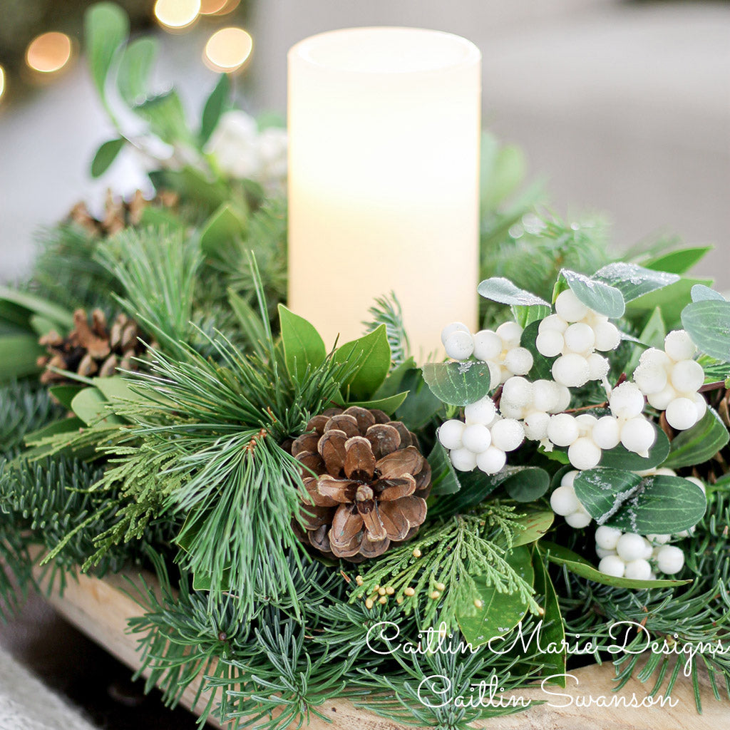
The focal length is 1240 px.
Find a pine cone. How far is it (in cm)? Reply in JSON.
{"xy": [361, 483], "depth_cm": 43.5}
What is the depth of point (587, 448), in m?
0.42
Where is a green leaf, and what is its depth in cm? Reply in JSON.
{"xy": [596, 574], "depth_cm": 44.9}
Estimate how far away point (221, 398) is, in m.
0.44
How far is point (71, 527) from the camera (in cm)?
48.9
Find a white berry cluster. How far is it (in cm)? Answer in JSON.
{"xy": [577, 341], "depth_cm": 42.2}
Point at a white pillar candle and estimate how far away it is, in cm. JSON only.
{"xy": [385, 180], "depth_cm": 49.7}
